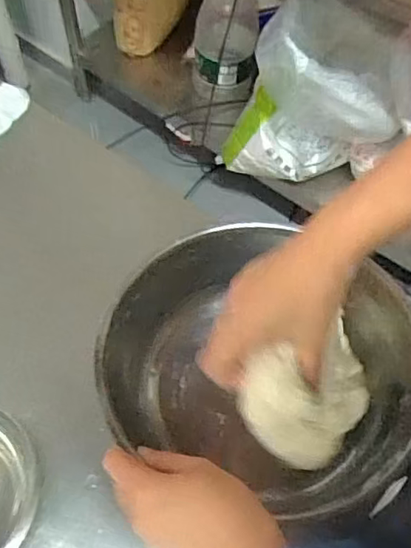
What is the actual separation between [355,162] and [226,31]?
18.99 inches

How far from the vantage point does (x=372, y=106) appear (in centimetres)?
116.5

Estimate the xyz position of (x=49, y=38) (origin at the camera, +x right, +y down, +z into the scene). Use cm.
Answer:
(-49.5, -74.0, 177.9)

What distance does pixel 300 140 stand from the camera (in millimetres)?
1339

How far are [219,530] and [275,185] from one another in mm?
1191

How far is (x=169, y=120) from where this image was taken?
1.54 metres

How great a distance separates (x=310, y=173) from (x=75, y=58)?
0.82 m

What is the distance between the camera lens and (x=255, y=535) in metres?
0.33

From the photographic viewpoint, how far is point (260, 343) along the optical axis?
38.9 cm

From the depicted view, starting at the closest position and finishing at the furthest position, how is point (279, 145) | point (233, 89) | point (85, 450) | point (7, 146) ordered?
1. point (85, 450)
2. point (7, 146)
3. point (279, 145)
4. point (233, 89)

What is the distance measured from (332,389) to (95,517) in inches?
8.74

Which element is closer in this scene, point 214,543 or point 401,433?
point 214,543

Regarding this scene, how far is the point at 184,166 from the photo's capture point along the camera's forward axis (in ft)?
5.42

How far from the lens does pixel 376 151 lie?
1.38m

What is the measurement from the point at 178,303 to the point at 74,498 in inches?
7.69

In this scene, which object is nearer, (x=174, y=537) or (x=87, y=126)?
(x=174, y=537)

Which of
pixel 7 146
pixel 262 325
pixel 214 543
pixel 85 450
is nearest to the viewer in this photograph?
pixel 214 543

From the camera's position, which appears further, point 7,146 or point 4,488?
point 7,146

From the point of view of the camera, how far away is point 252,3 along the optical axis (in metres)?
1.42

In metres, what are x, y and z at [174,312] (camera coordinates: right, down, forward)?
(-0.030, 0.036, 0.521)

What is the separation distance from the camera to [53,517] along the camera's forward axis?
440 mm

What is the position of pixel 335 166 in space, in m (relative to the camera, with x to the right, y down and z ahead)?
(0.323, -0.265, 1.427)

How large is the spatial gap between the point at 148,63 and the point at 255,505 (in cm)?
150.4
